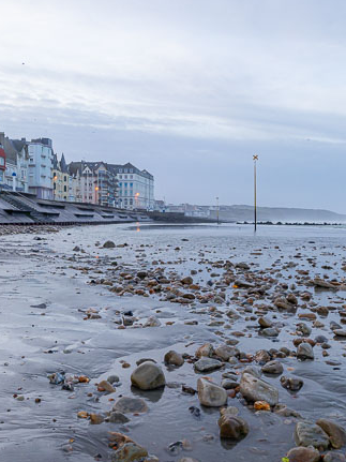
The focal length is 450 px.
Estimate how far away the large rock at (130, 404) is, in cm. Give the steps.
Edge pixels: (112, 406), (148, 406)
Physical size ≈ 33.6 cm
Size in pixels = 148 − 112 = 36 px
Depth = focal length × physical size / size in pixels = 450 × 33.6 / 36 = 420.0 cm
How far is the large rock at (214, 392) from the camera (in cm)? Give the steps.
Edge pixels: (196, 393), (227, 393)
Physical size ≈ 29.8 cm
Size in pixels = 227 − 196 = 31 px
Depth = focal length × physical size / size in pixels = 450 × 29.8 / 31 = 432.6 cm
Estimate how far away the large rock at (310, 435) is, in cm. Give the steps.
Edge pixels: (294, 436), (328, 436)
Physical size ≈ 27.0 cm
Size in pixels = 328 − 294 = 34 px
Depth = focal length × physical size / size in pixels = 450 × 27.0 / 34 = 357.4 cm
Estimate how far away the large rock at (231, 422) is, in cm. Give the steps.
Edge pixels: (233, 407), (233, 440)
Physical size ≈ 27.0 cm
Size in pixels = 440 − 407 = 33 px
Depth = focal length × physical size / size in pixels = 450 × 27.0 / 33 = 368.2 cm
